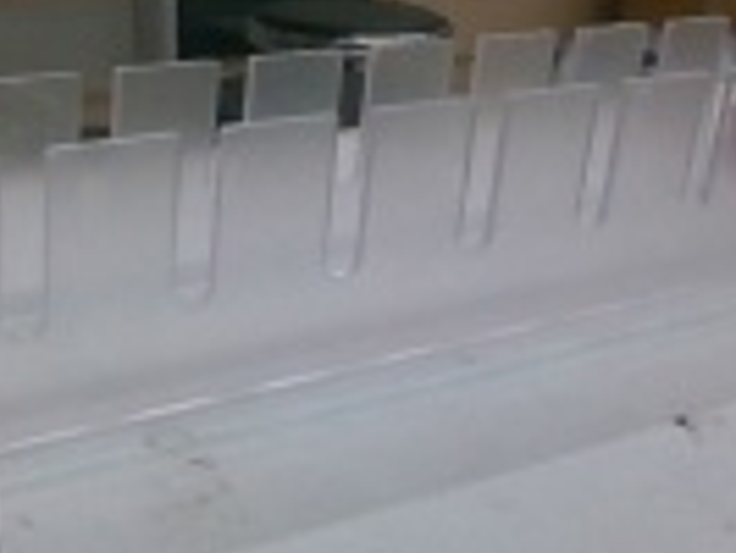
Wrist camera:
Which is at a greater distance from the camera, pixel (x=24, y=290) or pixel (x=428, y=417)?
pixel (x=428, y=417)

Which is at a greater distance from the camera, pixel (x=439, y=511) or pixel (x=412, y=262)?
pixel (x=412, y=262)

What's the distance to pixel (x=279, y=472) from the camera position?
10.2 inches

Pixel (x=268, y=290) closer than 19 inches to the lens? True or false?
true

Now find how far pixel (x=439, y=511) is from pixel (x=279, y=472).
1.4 inches

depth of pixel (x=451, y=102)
11.3 inches

